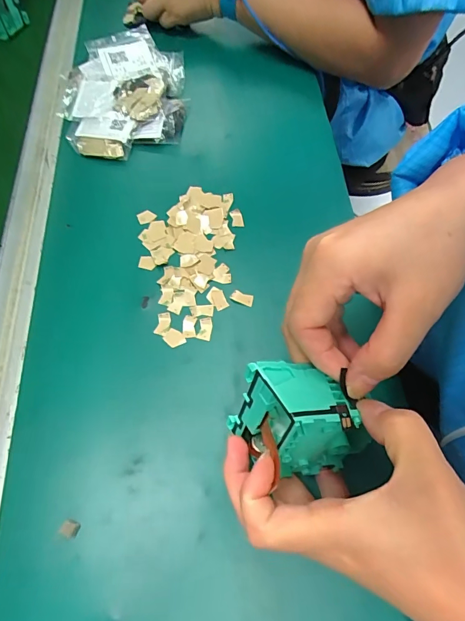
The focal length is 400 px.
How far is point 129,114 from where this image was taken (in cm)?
43.0

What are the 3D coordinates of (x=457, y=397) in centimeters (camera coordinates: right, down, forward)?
(13.1, 5.1, 23.2)

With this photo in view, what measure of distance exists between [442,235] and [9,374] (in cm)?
32.0

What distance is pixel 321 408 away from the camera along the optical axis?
0.21 meters

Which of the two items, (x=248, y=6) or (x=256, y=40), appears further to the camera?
(x=256, y=40)

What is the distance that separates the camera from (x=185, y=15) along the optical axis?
1.687ft

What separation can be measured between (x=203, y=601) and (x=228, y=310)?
0.677 feet

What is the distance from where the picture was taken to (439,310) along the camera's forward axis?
0.643 feet

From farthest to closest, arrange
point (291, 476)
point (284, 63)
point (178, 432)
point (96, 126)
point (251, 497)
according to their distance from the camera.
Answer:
point (284, 63) > point (96, 126) > point (178, 432) > point (291, 476) > point (251, 497)

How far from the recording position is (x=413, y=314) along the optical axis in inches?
7.73

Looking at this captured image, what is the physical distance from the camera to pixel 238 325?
339 mm

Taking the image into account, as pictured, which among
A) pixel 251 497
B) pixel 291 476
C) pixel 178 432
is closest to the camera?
pixel 251 497

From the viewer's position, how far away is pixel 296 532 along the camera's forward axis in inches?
7.55

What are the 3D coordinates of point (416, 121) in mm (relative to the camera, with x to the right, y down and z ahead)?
(320, -328, 691)

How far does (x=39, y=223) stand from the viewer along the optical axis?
1.247ft

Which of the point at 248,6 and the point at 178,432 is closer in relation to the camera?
the point at 178,432

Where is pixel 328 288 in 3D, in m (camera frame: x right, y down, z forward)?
(0.048, -0.011, 0.201)

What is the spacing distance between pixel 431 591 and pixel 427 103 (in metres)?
0.71

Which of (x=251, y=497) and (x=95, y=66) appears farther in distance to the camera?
(x=95, y=66)

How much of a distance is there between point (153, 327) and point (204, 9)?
0.43 meters

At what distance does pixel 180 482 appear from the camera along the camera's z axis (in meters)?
0.28

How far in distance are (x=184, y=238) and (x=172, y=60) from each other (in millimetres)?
266

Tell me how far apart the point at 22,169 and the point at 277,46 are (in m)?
0.33
